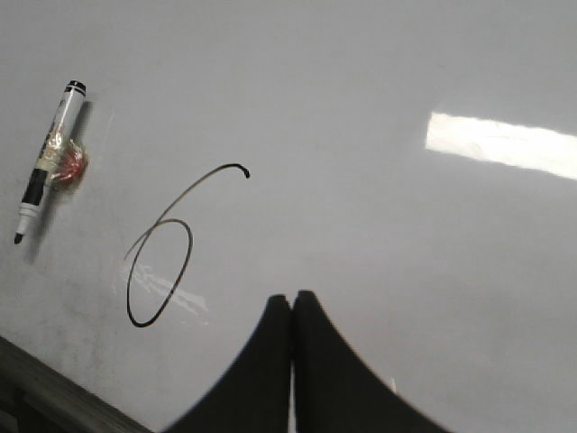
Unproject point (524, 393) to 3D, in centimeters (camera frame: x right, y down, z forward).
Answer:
(11.2, 9.0, 21.5)

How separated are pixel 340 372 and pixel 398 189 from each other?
20.4 centimetres

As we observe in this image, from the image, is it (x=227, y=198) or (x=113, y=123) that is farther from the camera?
(x=113, y=123)

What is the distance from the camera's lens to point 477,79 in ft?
0.900

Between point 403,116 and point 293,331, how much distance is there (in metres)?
0.220

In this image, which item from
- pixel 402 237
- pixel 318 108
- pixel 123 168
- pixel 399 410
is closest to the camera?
pixel 399 410

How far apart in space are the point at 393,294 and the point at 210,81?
219mm

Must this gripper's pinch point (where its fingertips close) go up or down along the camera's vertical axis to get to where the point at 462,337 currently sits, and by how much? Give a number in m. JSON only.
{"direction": "down", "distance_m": 0.036}

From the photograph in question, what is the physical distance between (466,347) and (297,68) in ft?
0.715

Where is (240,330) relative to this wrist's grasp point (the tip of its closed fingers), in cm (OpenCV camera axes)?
(-3.3, 4.5, 15.9)

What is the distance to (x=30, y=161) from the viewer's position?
0.397m

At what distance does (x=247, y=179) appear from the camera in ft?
1.018

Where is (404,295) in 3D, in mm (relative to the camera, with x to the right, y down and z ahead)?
(63, 50, 248)

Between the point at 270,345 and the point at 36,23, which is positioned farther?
the point at 36,23

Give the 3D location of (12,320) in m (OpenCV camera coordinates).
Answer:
(-0.215, 0.087, 0.342)

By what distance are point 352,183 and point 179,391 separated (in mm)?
169

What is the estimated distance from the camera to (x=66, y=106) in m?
0.367

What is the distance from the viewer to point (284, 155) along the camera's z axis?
0.306m

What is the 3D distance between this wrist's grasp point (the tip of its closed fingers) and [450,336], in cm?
14.7

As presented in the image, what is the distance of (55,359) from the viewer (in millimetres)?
317

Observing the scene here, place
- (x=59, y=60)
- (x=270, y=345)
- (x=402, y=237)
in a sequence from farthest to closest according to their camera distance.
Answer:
(x=59, y=60) → (x=402, y=237) → (x=270, y=345)

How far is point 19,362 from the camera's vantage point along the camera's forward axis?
324 mm

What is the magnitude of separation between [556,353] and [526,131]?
12.0cm

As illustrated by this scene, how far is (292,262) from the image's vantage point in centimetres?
27.8

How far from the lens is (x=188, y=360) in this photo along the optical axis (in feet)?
0.925

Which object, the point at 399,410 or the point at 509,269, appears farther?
the point at 509,269

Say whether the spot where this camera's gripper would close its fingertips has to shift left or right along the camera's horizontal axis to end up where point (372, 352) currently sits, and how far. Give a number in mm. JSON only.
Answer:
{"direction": "right", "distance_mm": 44}
